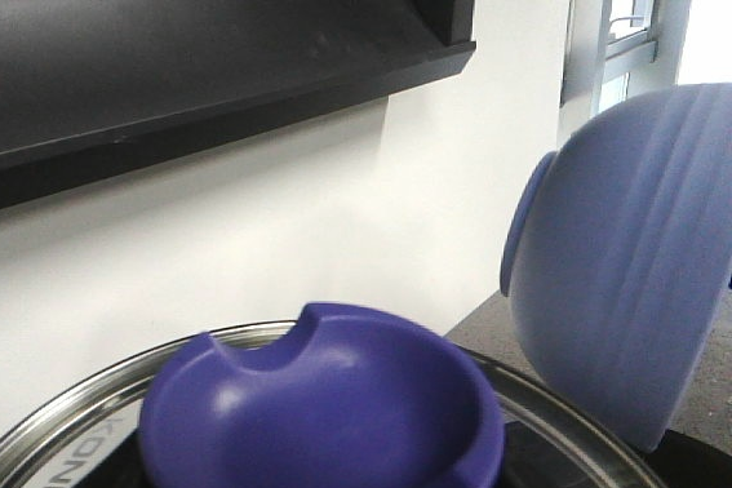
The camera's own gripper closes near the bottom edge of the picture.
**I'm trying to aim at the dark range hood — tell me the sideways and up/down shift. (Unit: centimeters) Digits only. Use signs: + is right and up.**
-10.9, 5.1

